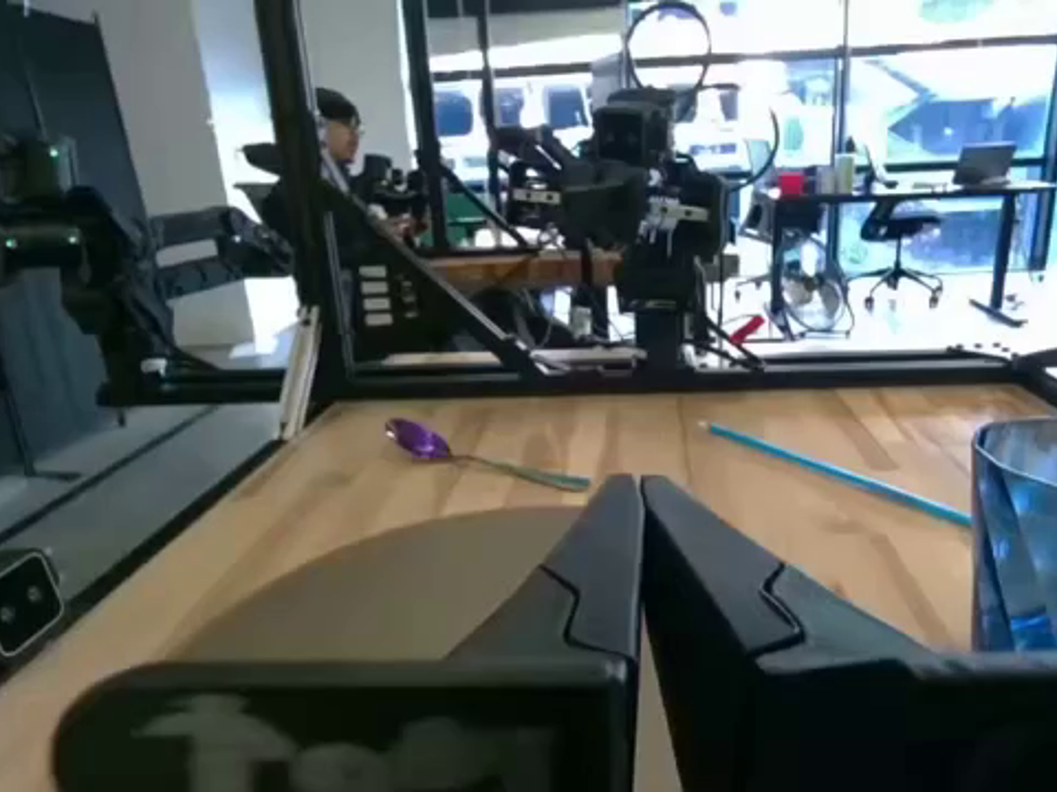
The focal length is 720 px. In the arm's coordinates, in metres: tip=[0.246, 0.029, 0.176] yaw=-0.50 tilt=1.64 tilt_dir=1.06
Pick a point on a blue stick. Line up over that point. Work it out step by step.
Blue stick: pixel (936, 509)
Going straight down, the gripper lands: below the picture
Offset right in the picture ~ 0.214 m
Offset up in the picture ~ 0.344 m
Picture right, in the arm's axes = (cos(yaw), sin(yaw)) = (cos(-0.50), sin(-0.50)) = (0.878, -0.479)
Picture up, in the arm's axes = (-sin(yaw), cos(yaw)) = (0.479, 0.878)
Move = offset right * picture right + offset up * picture up = 0.214 * (0.878, -0.479) + 0.344 * (0.479, 0.878) = (0.353, 0.200) m
Target = tip + move = (0.246, 0.029) + (0.353, 0.200) = (0.599, 0.229) m
Distance to move = sqrt(0.353**2 + 0.200**2) = 0.406 m
Lined up before moving (within 0.02 m)? 0.406 >= 0.02, so no
